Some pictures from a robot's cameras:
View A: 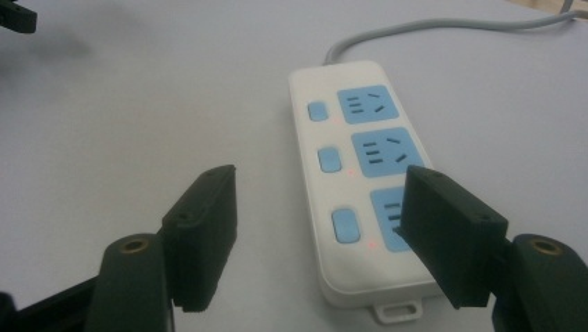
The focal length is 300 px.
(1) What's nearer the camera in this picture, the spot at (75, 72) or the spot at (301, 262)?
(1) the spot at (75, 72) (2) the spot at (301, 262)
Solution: (2) the spot at (301, 262)
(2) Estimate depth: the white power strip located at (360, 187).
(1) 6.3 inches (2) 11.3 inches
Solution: (1) 6.3 inches
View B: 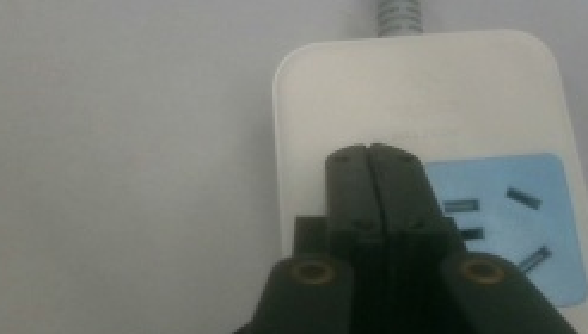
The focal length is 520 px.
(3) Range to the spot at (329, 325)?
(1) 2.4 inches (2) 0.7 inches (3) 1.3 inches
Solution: (1) 2.4 inches
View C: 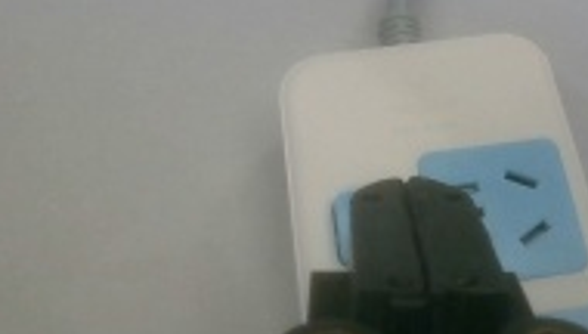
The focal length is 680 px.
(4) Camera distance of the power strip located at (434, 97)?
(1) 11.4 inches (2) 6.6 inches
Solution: (2) 6.6 inches
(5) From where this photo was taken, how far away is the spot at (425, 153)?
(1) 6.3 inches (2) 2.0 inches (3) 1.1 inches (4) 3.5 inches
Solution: (1) 6.3 inches
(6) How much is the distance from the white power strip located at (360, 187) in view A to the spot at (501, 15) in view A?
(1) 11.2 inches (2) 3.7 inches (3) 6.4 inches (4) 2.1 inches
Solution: (1) 11.2 inches
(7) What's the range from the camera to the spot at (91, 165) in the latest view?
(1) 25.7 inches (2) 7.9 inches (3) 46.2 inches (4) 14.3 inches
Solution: (2) 7.9 inches
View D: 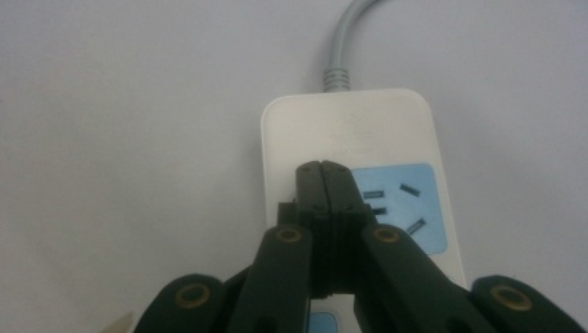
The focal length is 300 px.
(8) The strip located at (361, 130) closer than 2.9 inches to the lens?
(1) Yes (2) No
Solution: (2) No
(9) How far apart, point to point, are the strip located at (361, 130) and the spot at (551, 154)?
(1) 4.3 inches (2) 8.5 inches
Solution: (1) 4.3 inches
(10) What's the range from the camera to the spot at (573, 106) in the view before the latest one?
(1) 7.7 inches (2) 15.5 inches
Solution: (1) 7.7 inches
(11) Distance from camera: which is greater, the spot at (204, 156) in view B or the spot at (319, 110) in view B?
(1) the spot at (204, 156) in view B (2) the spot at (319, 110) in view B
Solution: (1) the spot at (204, 156) in view B
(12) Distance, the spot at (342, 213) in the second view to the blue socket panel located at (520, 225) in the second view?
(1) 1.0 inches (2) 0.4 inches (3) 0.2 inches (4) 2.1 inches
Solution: (4) 2.1 inches
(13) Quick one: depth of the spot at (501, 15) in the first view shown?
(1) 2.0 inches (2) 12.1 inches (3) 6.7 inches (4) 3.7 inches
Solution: (2) 12.1 inches
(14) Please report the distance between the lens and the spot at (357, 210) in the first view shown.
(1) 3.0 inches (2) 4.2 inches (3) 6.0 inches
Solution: (3) 6.0 inches
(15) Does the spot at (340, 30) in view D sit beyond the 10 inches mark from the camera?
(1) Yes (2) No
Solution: (2) No
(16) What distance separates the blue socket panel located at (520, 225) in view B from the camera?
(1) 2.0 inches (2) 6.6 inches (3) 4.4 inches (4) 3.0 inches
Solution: (3) 4.4 inches
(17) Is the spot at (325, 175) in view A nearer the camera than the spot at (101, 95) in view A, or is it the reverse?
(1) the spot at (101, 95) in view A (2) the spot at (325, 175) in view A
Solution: (2) the spot at (325, 175) in view A
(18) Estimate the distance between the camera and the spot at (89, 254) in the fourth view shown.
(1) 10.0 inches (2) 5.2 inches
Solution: (2) 5.2 inches
